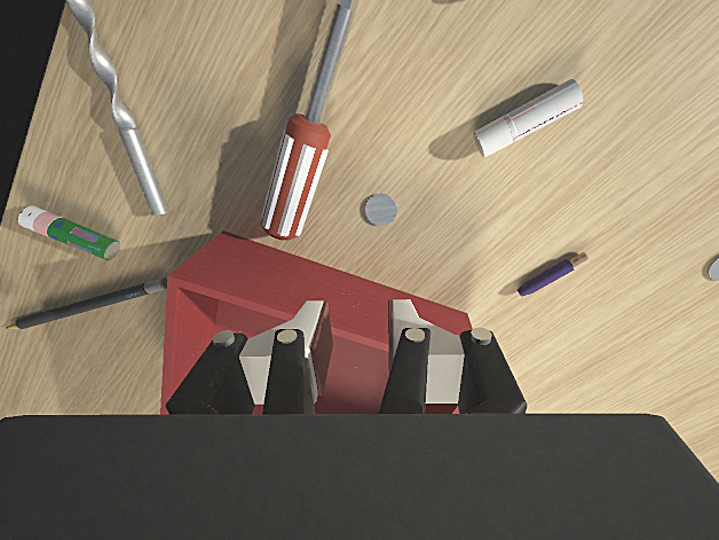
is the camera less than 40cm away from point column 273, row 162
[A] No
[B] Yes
[B]

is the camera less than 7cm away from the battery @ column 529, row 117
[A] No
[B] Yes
[A]

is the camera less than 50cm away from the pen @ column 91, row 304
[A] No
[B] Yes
[B]

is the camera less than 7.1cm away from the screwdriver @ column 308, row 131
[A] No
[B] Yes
[A]

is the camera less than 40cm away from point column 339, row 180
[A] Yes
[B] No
[A]

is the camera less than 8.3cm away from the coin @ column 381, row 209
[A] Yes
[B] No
[B]

